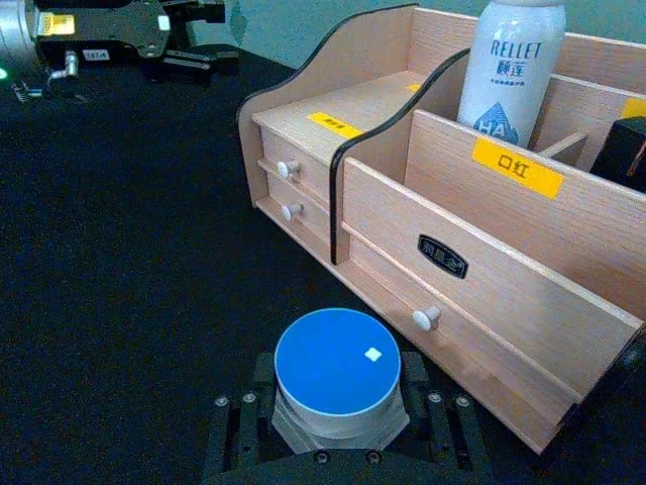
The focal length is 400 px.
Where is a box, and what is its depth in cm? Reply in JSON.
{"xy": [525, 292], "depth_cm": 16.6}
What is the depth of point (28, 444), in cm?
20.0
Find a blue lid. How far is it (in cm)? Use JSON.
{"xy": [335, 369], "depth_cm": 14.8}
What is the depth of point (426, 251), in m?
0.207
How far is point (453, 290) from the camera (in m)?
0.201
